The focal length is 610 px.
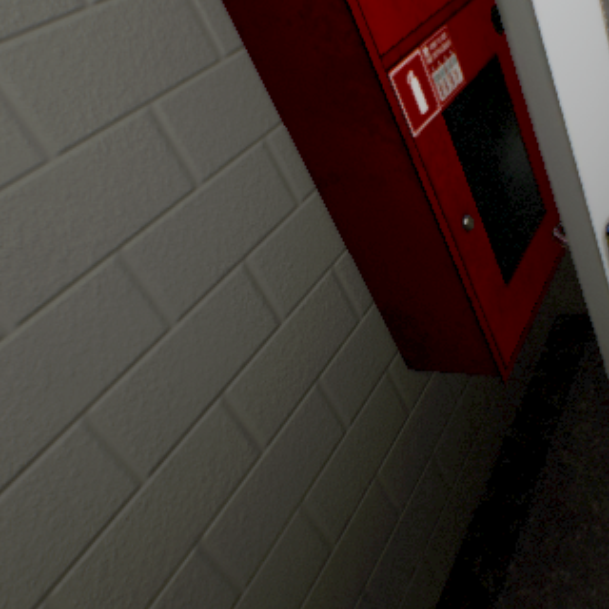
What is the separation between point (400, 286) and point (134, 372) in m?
0.64

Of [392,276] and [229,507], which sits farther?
[392,276]

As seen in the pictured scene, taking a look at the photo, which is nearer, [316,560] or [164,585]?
[164,585]

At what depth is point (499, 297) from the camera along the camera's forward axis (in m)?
1.43

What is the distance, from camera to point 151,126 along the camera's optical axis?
3.57 feet

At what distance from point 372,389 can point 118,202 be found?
773 mm

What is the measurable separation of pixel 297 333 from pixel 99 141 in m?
0.55

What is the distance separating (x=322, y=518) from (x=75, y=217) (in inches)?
32.8

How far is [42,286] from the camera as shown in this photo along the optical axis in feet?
3.19

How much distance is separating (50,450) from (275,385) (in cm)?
44

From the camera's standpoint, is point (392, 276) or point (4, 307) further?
point (392, 276)

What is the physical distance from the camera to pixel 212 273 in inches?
46.6

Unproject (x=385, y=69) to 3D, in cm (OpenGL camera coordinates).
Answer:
(15, 44, -109)

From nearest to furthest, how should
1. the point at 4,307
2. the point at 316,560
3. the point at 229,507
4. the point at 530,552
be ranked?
the point at 4,307, the point at 229,507, the point at 316,560, the point at 530,552

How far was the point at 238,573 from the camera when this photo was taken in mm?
1240

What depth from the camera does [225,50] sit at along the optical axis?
1.20m

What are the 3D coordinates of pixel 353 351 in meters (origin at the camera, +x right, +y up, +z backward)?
(0.13, -0.11, -1.48)

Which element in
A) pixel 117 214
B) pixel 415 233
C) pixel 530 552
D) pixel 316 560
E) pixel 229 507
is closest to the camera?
pixel 117 214

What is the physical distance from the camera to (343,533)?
4.78 feet

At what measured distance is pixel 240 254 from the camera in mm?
1232

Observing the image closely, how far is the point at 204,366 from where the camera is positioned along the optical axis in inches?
46.3

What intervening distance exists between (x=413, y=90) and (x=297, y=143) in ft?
0.95

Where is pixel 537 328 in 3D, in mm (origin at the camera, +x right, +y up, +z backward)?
(915, -90, -2277)
